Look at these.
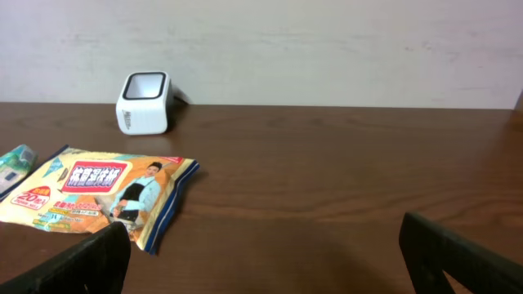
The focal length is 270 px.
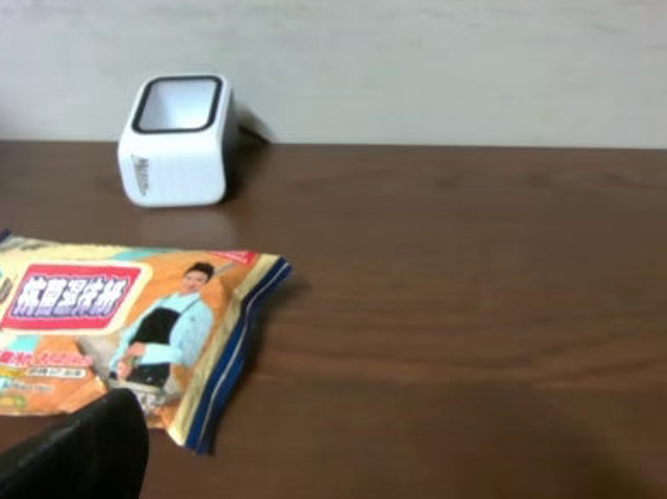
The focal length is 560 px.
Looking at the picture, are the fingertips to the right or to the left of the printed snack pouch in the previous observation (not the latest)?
right
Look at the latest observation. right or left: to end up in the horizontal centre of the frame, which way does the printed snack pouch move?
right
